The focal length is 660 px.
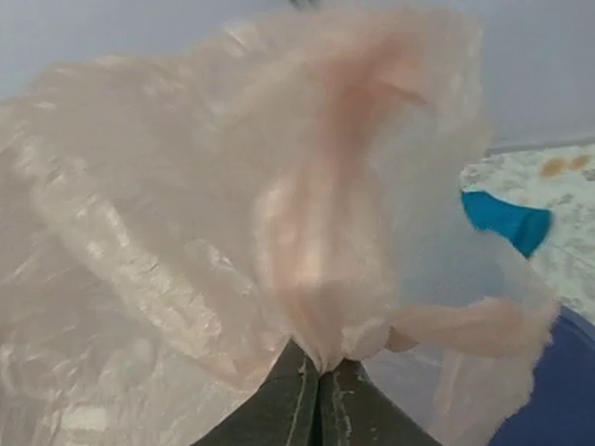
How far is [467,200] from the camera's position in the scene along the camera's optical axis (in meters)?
0.943

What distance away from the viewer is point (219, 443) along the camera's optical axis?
0.083 meters

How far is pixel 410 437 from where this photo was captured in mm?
84

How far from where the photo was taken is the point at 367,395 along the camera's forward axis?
0.334 feet

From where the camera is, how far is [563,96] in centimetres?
85.8

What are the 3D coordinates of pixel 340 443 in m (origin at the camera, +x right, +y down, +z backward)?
(0.005, 0.028, -0.083)

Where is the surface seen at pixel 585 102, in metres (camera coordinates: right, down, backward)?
(0.373, -0.155, -0.845)

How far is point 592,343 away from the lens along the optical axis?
326mm

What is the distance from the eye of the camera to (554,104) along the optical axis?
88.0 centimetres

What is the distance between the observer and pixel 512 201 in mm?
900

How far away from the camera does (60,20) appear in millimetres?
824

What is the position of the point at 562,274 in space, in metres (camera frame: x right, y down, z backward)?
(0.306, 0.060, -0.744)
